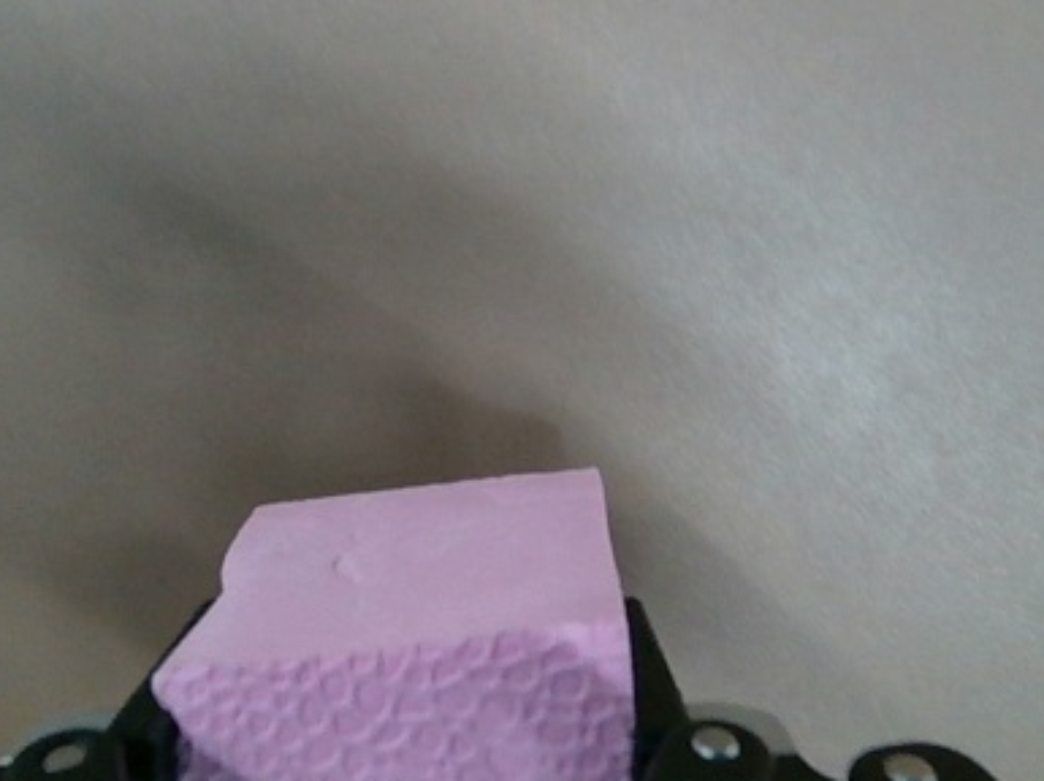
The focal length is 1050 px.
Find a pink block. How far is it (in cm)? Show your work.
Location: (397, 692)
Edges: (183, 733), (630, 681)
Apparent size = √((630 − 183)² + (733 − 681)²) = 450 px
True size ≈ 5.1 cm
Depth = focal length × true size / apparent size = 1050 × 5.1 / 450 = 11.9 cm
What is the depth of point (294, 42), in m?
0.199
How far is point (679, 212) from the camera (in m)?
0.195
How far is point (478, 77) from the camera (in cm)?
19.7
